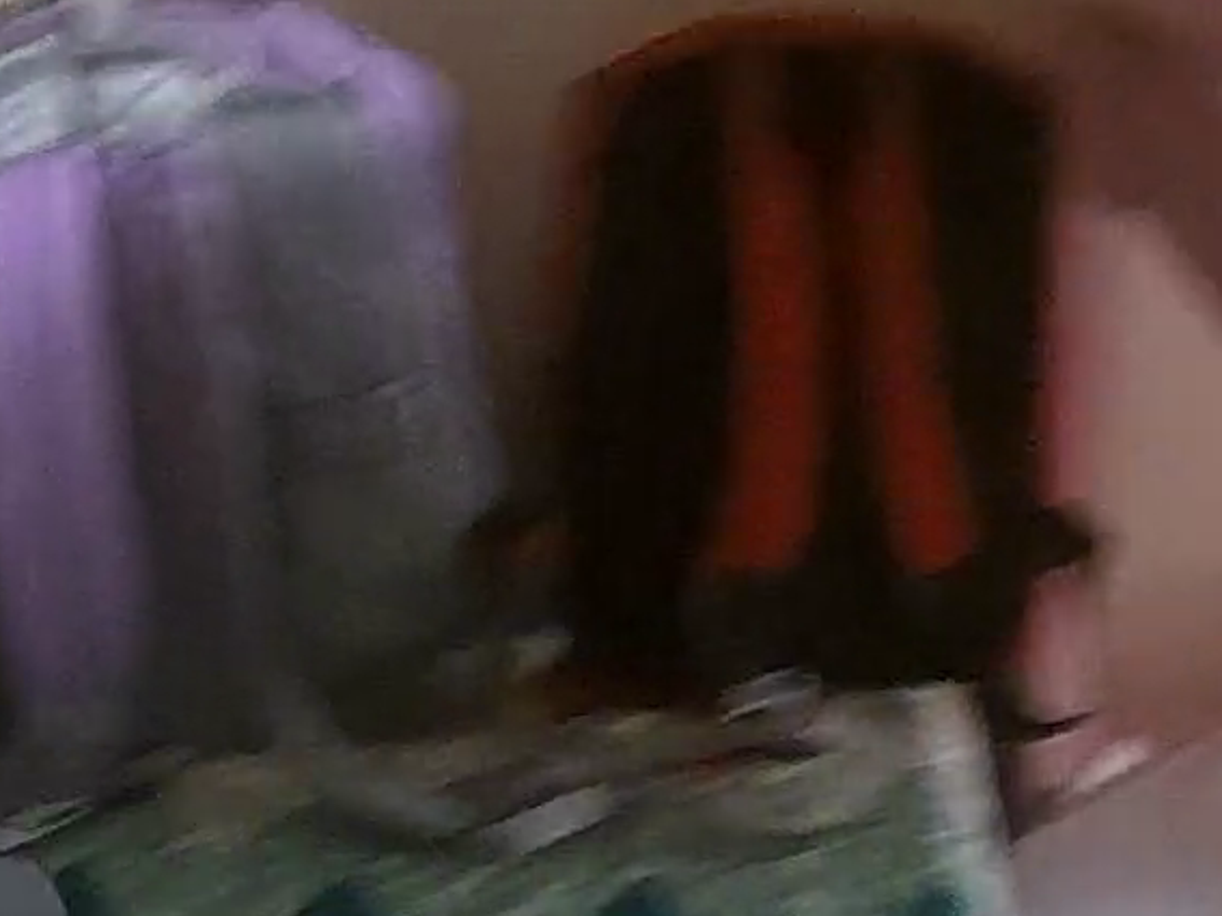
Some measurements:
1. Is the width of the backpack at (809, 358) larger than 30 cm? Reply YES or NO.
NO
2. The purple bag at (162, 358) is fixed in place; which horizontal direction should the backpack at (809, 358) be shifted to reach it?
left
